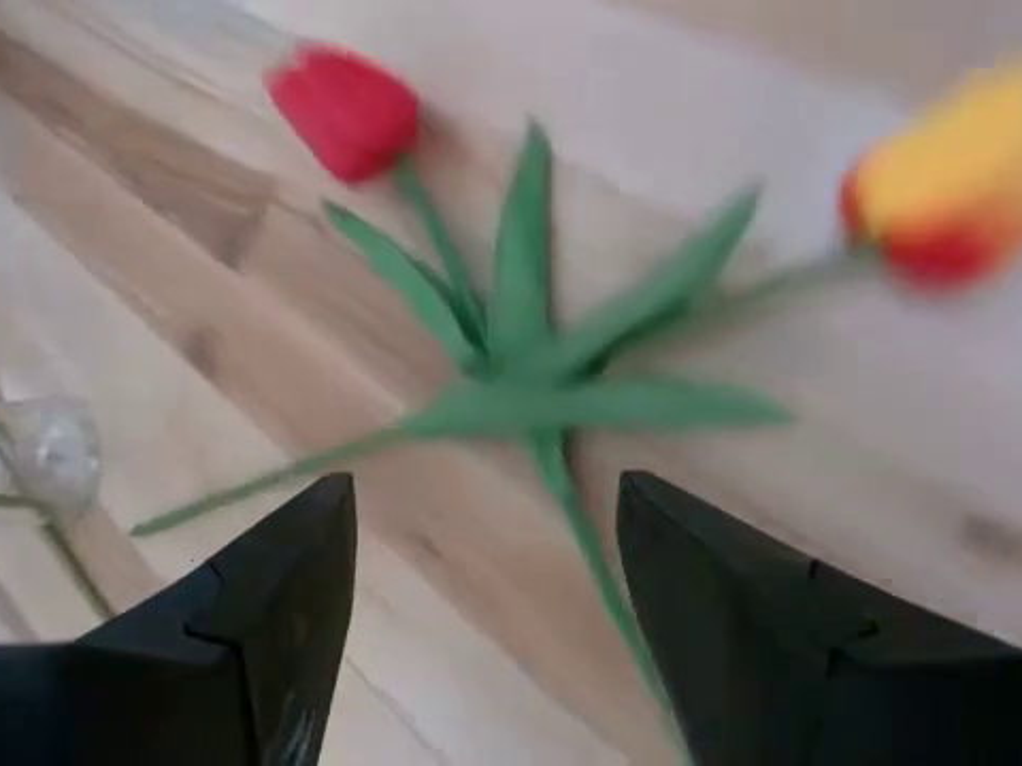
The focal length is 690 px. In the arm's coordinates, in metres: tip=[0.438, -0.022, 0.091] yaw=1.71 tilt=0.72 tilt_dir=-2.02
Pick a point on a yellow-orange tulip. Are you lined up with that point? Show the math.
Yellow-orange tulip: at (959, 181)
Going straight down, the gripper lands at: (664, 460)
Gap right in the image ≈ 0.062 m
Gap up in the image ≈ 0.057 m
Image right, in the arm's axes = (cos(yaw), sin(yaw)) = (cos(1.71), sin(1.71)) = (-0.139, 0.990)
Image up, in the arm's axes = (-sin(yaw), cos(yaw)) = (-0.990, -0.139)
Move = gap right × image right + gap up × image up = 0.062 × (-0.139, 0.990) + 0.057 × (-0.990, -0.139) = (-0.065, 0.053) m
New position = tip + move = (0.438, -0.022) + (-0.065, 0.053) = (0.373, 0.031) m
Distance to move = √((-0.065)² + 0.053²) = 0.084 m
Lined up (within 0.02 m)? 0.084 ≥ 0.02, so no
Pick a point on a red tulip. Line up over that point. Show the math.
Red tulip: at (343, 105)
Going straight down, the gripper lands at: (664, 460)
Gap right in the image ≈ -0.080 m
Gap up in the image ≈ 0.102 m
Image right, in the arm's axes = (cos(yaw), sin(yaw)) = (cos(1.71), sin(1.71)) = (-0.139, 0.990)
Image up, in the arm's axes = (-sin(yaw), cos(yaw)) = (-0.990, -0.139)
Move = gap right × image right + gap up × image up = -0.080 × (-0.139, 0.990) + 0.102 × (-0.990, -0.139) = (-0.090, -0.093) m
New position = tip + move = (0.438, -0.022) + (-0.090, -0.093) = (0.348, -0.115) m
Distance to move = √((-0.090)² + (-0.093)²) = 0.129 m
Lined up already (within 0.02 m)? 0.129 ≥ 0.02, so no
